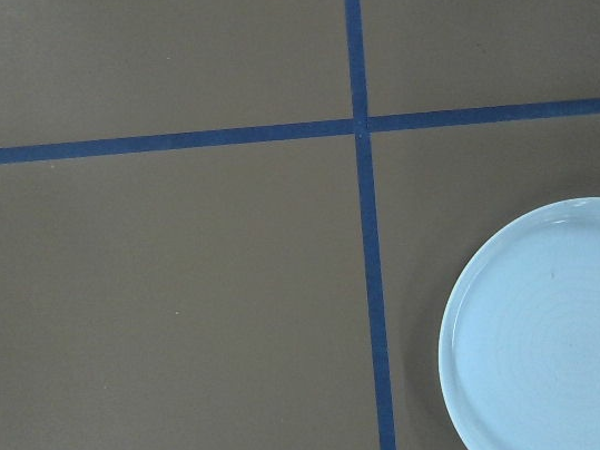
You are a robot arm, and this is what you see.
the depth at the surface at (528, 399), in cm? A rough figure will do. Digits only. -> 33
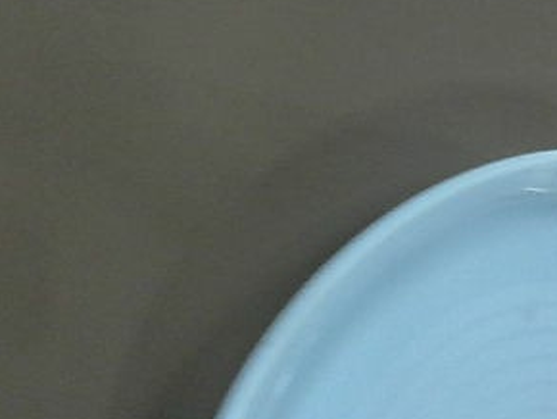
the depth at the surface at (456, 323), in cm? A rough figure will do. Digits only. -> 23
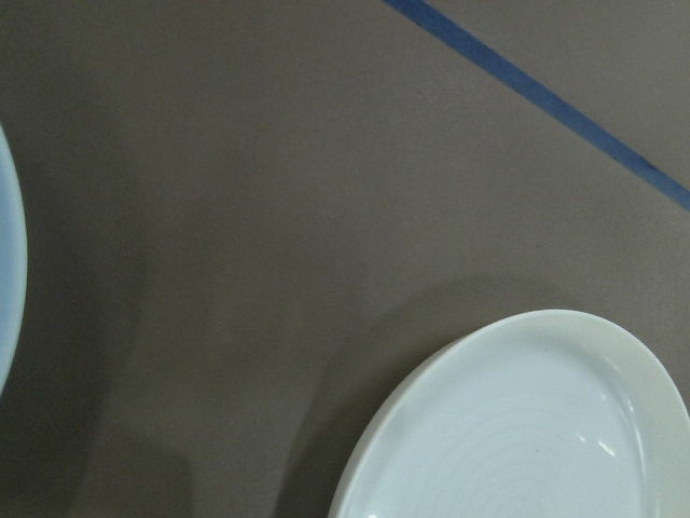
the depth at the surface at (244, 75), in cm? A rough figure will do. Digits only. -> 16
